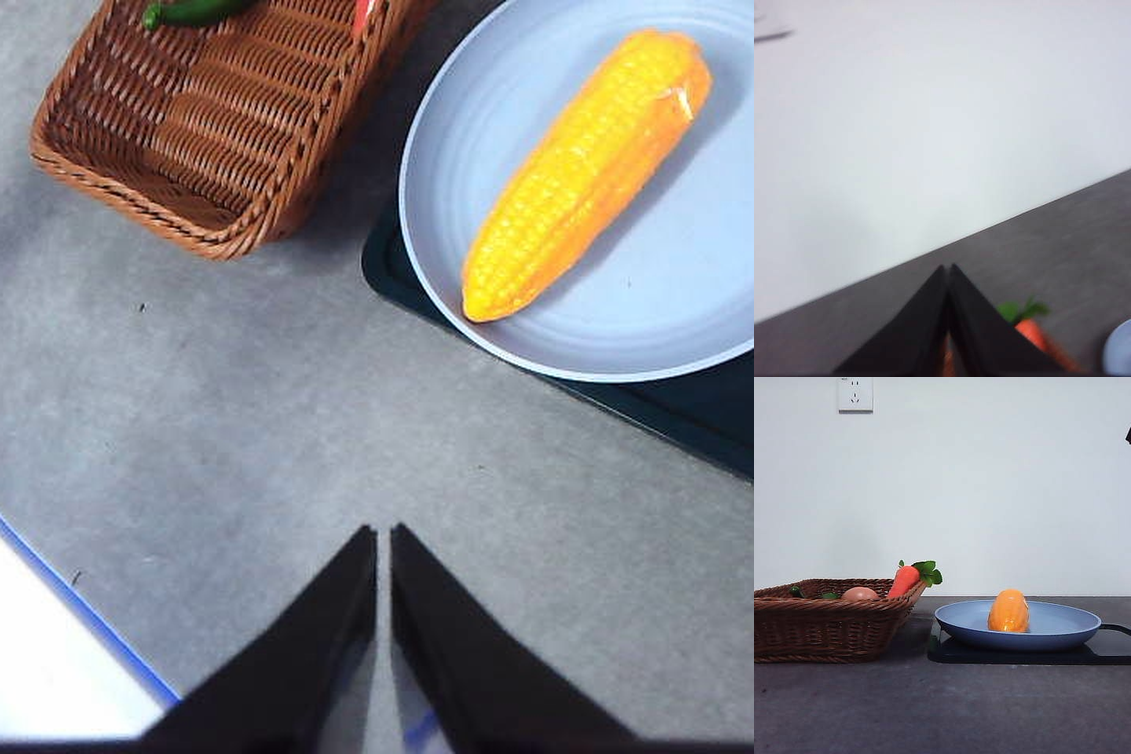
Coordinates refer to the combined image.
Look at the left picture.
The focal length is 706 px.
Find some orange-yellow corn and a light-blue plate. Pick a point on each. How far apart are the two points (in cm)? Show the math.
Orange-yellow corn: pixel (583, 166), depth ≈ 27.9 cm
Light-blue plate: pixel (745, 236), depth ≈ 28.9 cm
Offset in the image plane ≈ 7.3 cm
Depth offset = 28.9 - 27.9 = 1.0 cm
Distance = √(offset in the image plane² + depth offset²) = √(7.3² + 1.0²) = 7.4 cm
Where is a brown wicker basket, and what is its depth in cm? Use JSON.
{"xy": [234, 118], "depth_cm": 41.4}
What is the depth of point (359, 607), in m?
0.091
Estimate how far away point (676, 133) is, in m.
0.282
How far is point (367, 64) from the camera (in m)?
0.328
